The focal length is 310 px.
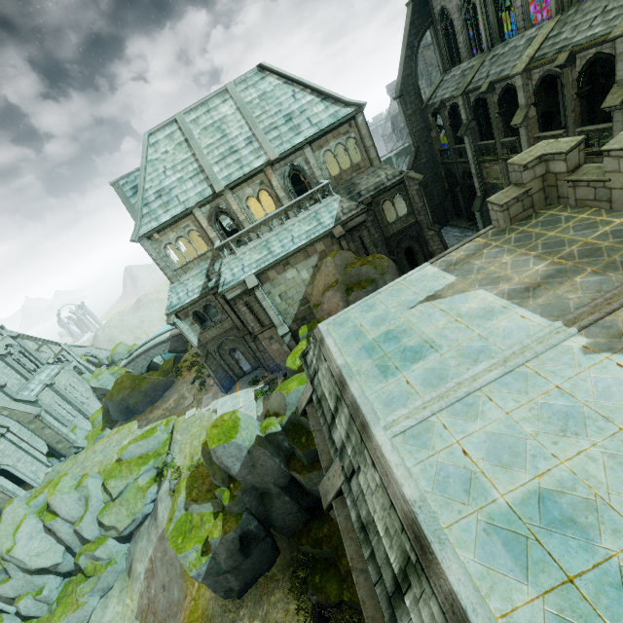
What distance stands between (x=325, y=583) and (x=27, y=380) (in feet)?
134

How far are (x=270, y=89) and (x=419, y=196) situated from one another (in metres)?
13.6

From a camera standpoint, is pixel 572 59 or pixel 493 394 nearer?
pixel 493 394

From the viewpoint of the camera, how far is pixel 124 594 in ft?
78.0

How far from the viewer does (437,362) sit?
7094 millimetres

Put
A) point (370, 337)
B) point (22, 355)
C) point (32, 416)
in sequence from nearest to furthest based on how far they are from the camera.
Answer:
point (370, 337)
point (32, 416)
point (22, 355)

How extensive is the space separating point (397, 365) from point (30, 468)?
4046cm

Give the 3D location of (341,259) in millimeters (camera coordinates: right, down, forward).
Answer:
(1949, -3420, 20453)

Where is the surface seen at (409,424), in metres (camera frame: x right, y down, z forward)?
(1.92, 2.23, 6.11)

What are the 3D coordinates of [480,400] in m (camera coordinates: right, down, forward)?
(3.18, 1.68, 5.87)

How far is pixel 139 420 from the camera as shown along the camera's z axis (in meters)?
31.6

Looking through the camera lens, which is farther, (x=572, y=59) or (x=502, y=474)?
(x=572, y=59)

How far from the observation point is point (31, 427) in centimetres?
3030

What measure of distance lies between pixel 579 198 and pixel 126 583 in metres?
36.6

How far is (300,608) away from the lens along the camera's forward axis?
1523cm

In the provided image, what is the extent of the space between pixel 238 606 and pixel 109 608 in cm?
1515

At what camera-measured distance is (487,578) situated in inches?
154

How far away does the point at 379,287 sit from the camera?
66.0 ft

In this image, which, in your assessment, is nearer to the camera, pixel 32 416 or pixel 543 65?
pixel 543 65

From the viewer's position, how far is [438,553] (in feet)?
14.1

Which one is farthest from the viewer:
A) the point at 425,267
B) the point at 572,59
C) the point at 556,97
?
the point at 556,97

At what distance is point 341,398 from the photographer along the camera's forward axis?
8.21 m

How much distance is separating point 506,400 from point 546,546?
226cm
